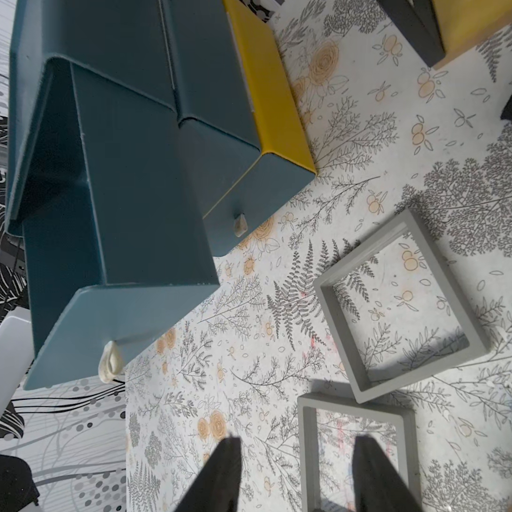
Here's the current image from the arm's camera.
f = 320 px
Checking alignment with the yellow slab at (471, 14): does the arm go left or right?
Right, that's it.
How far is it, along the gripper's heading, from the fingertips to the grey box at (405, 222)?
16.9 cm or so.
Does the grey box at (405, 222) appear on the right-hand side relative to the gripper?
Yes
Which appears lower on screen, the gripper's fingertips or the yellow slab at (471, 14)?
In the shot, the gripper's fingertips appear lower than the yellow slab at (471, 14).
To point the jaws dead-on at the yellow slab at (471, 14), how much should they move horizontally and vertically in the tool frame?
You'd move 12.2 cm right and 14.2 cm up.
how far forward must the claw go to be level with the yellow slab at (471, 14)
Roughly 21.4 cm ahead of the tips.
